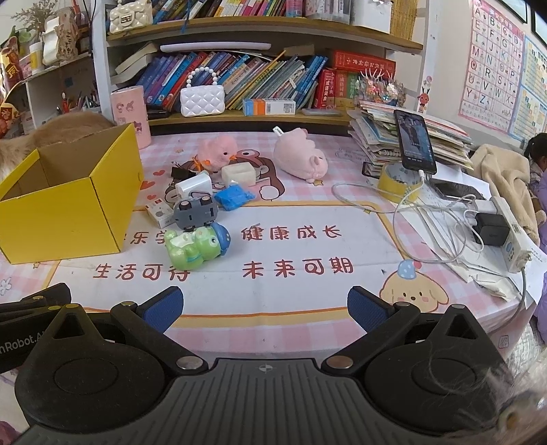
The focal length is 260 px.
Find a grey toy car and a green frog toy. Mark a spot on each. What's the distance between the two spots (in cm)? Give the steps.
Grey toy car: at (192, 214), depth ≈ 33.5 cm
Green frog toy: at (188, 249), depth ≈ 27.5 cm
Difference across the image ≈ 4.4 cm
Depth difference = 33.5 - 27.5 = 6.0 cm
Distance = √(difference across the image² + depth difference²) = √(4.4² + 6.0²) = 7.4 cm
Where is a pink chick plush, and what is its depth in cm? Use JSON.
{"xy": [215, 153], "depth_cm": 41.5}
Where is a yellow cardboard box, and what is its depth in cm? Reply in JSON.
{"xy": [67, 203], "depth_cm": 23.8}
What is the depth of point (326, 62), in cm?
67.5
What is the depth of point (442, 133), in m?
0.456
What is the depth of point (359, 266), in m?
0.305
